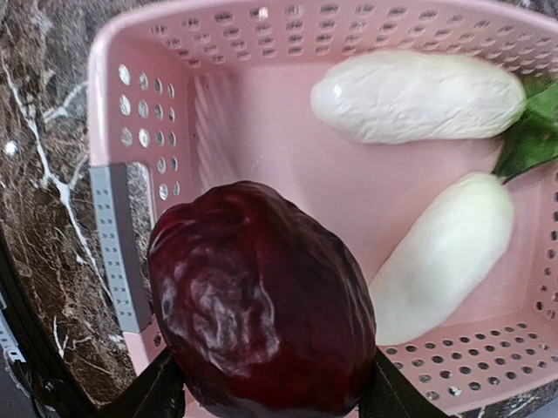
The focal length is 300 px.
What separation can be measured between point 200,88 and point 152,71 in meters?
0.049

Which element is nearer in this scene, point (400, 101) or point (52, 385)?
point (400, 101)

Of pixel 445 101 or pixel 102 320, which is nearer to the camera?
pixel 445 101

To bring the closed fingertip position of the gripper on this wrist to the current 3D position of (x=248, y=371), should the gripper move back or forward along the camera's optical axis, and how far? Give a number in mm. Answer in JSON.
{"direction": "back", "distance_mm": 31}

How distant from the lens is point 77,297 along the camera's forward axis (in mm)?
222

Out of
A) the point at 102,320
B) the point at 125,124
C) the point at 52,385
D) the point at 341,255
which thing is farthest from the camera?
the point at 52,385

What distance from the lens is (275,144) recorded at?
0.182m

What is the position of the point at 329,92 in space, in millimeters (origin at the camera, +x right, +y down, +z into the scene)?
(29, -57, 137)

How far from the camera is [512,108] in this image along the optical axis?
0.121 m

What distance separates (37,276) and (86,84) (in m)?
0.186

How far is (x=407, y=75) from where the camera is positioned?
0.411ft

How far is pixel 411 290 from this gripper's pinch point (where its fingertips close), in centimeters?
9.2

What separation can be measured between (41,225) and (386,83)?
0.284m

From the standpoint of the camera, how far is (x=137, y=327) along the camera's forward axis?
12.4 centimetres

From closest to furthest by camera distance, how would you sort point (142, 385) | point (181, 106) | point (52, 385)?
point (142, 385) → point (181, 106) → point (52, 385)

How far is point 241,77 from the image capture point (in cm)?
17.6

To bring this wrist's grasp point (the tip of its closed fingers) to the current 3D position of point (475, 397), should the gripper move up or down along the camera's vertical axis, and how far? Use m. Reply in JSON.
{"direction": "down", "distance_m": 0.058}

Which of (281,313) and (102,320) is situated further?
(102,320)

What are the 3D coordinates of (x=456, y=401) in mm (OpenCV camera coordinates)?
(106, 109, 124)

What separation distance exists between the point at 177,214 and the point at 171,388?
2.12 inches

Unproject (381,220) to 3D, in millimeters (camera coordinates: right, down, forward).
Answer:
(71, 7, 184)

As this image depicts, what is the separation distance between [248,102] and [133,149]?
82 mm

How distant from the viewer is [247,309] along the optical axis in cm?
6.5

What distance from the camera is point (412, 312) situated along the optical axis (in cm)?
14.7

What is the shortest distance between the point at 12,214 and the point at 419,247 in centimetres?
33.7

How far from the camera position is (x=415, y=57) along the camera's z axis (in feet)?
0.417

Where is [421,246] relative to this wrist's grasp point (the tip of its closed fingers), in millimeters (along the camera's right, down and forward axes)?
(80, -32, 51)
